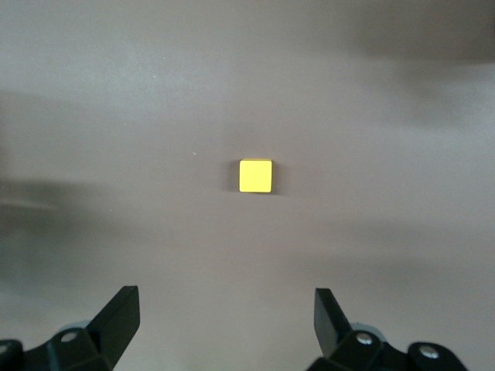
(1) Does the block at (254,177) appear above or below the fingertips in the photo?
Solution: The block at (254,177) appears above the fingertips in the photo.
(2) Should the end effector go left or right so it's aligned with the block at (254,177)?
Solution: Right, that's it.
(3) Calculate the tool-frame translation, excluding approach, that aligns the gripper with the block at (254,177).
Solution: Move 0.022 meters right and 0.039 meters up.
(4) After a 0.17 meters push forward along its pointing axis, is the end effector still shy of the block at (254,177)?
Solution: yes
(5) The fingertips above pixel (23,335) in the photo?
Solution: Yes.
